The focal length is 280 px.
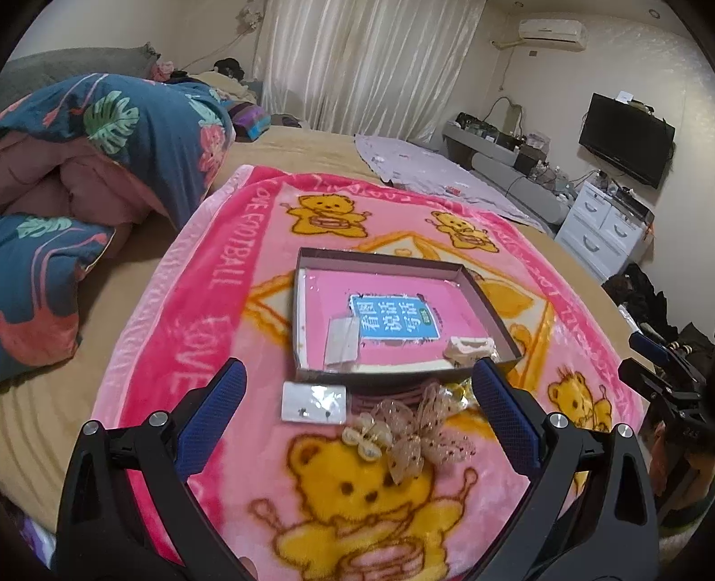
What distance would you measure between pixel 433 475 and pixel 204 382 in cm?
25.5

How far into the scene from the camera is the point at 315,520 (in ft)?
0.572

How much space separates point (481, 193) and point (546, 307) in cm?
76.1

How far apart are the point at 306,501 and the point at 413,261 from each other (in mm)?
401

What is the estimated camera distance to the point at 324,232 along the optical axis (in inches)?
21.50

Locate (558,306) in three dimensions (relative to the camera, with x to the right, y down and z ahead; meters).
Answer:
(0.489, 0.041, 0.549)

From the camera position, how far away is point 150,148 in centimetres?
28.9

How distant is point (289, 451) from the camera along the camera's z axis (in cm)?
22.3

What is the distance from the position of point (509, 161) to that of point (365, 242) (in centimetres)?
231.5

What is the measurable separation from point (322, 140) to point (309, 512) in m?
1.473

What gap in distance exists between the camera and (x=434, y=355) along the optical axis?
1.176 ft

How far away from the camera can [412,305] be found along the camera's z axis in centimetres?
42.6

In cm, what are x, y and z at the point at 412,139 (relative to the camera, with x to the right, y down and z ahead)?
(59.7, -164.9, 267.6)

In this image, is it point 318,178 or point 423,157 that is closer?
point 318,178

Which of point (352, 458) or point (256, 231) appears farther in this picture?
point (256, 231)

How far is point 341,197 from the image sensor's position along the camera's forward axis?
70.1 centimetres

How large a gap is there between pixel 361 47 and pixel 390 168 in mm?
1992

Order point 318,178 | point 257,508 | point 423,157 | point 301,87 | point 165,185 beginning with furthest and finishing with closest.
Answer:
1. point 301,87
2. point 423,157
3. point 318,178
4. point 165,185
5. point 257,508

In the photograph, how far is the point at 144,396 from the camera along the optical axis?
0.215m

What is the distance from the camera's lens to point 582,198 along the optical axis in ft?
4.266

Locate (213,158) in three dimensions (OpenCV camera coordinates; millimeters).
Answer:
(-290, -264, 460)

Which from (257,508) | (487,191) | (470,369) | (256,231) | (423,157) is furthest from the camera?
(423,157)

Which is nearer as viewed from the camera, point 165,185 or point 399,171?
point 165,185
